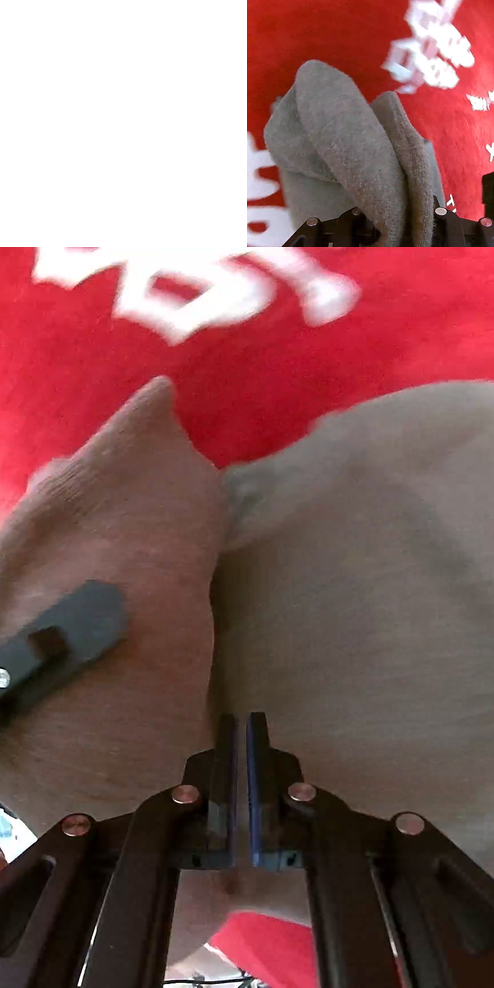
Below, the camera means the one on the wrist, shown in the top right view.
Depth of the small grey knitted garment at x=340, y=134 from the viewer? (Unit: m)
0.10
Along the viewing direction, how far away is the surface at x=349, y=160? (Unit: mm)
88
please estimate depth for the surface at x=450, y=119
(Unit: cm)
34
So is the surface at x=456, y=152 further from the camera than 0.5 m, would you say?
No
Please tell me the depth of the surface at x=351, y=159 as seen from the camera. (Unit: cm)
9
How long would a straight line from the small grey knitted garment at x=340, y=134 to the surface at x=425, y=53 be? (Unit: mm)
176
